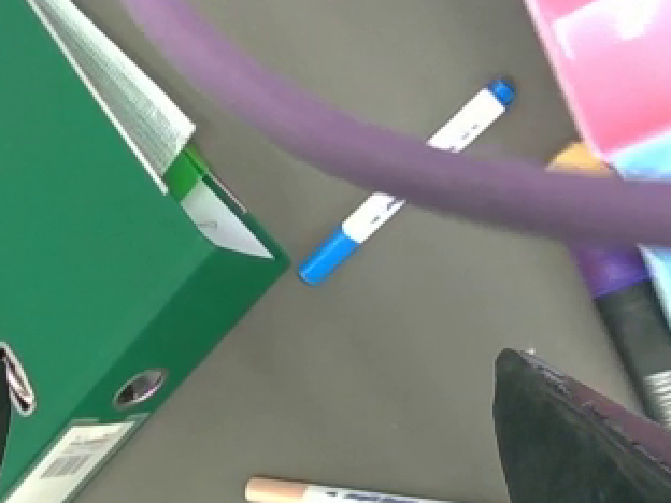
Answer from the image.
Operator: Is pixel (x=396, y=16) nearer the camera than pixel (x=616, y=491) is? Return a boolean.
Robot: false
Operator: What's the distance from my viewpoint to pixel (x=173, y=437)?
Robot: 0.424 meters
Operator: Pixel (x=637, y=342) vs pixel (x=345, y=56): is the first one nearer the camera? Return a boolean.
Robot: true
